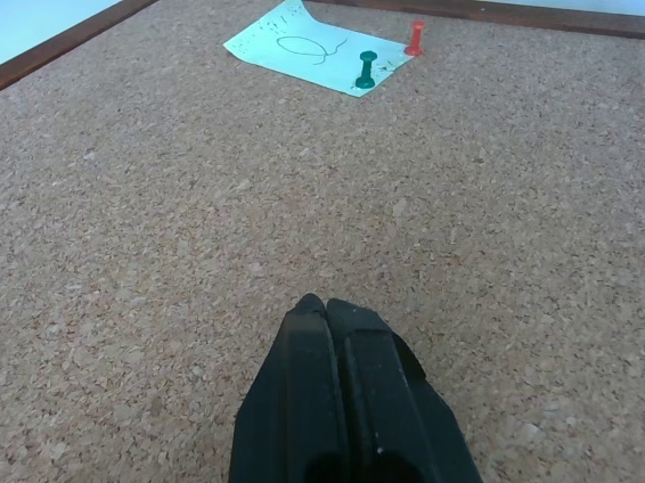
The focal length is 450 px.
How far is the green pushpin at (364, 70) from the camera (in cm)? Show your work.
True span ≈ 1.4 cm
Endpoints: (364, 89), (366, 52)
Apparent span = √((366 - 364)² + (89 - 52)²) = 37 px
Depth = focal length × true span / apparent span = 450 × 1.4 / 37 = 17.0 cm
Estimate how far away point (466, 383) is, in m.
0.10
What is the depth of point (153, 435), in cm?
9.4
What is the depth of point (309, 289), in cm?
11.6
